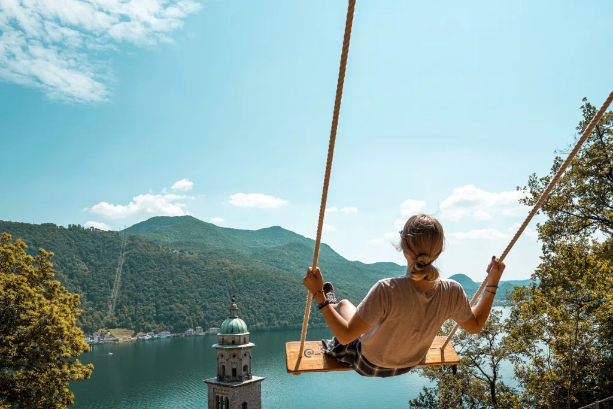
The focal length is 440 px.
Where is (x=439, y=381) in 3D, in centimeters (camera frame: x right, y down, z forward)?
(365, 486, 1202)

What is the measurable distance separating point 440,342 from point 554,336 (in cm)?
549

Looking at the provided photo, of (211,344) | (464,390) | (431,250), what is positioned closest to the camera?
(431,250)

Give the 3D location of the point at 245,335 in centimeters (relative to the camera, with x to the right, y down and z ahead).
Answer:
(-238, 509, 1692)

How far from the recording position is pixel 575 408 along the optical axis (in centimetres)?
690

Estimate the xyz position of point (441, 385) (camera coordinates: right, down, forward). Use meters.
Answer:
(3.57, 4.80, 11.55)

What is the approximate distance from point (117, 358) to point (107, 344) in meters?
8.53

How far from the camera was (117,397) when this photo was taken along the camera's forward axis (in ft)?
97.9

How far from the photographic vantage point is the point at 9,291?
7594mm

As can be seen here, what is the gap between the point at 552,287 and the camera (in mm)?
7867

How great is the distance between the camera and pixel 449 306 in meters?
1.59

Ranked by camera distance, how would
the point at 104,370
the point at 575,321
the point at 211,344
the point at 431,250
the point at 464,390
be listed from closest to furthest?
the point at 431,250 → the point at 575,321 → the point at 464,390 → the point at 104,370 → the point at 211,344

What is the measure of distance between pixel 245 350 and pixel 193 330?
41.7 meters

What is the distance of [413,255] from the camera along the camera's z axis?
4.83ft

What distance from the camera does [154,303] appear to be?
59219 mm

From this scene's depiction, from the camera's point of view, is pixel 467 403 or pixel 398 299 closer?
pixel 398 299

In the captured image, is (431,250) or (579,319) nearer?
(431,250)

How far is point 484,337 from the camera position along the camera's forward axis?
12023 millimetres

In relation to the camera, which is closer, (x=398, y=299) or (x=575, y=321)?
(x=398, y=299)

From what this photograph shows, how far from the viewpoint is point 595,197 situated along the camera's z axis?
7.82m

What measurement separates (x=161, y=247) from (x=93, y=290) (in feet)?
56.7

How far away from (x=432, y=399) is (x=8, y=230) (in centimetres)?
6411

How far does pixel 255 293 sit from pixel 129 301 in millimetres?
16917
